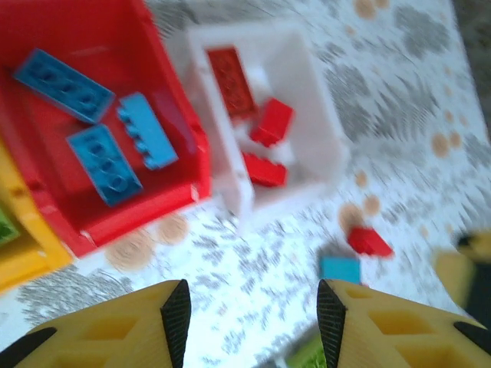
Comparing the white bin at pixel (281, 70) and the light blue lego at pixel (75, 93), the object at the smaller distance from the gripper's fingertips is the light blue lego.
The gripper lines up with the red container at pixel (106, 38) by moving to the left.
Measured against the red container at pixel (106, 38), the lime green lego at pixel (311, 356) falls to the right in the image.
